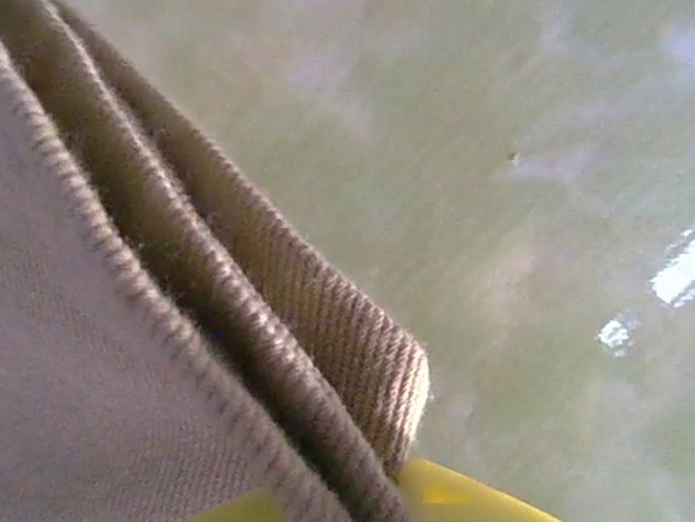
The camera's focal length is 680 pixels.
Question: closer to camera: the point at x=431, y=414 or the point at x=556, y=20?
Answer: the point at x=556, y=20

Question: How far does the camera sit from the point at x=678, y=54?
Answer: about 103 mm

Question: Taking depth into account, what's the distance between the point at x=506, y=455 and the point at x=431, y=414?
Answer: about 17 mm

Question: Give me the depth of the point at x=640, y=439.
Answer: about 127 mm

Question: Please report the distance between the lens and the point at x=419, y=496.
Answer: about 78 mm

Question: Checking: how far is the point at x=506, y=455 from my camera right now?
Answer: about 133 mm

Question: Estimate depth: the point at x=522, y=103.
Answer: about 109 mm

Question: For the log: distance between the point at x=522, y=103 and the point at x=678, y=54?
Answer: about 25 mm

